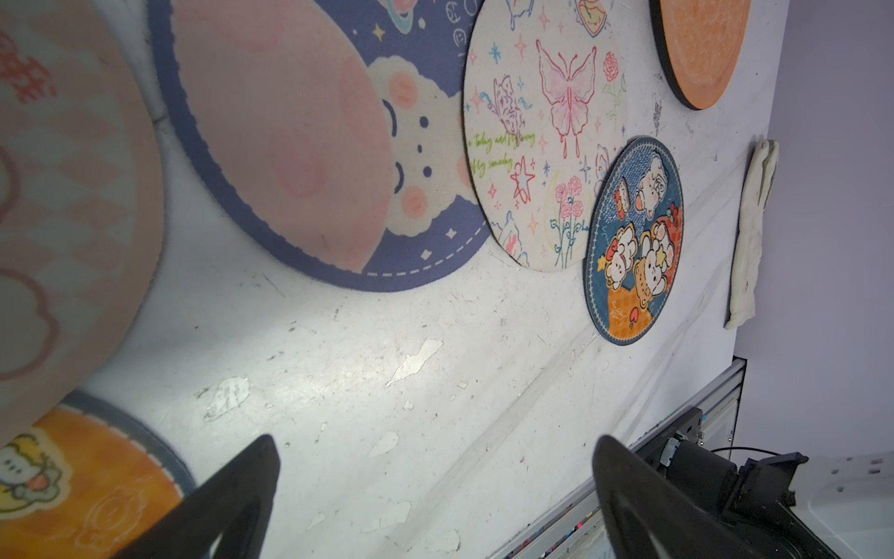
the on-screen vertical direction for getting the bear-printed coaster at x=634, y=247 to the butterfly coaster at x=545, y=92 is up
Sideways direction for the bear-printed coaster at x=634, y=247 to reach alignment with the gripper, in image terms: left.
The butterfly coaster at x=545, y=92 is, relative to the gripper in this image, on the right.
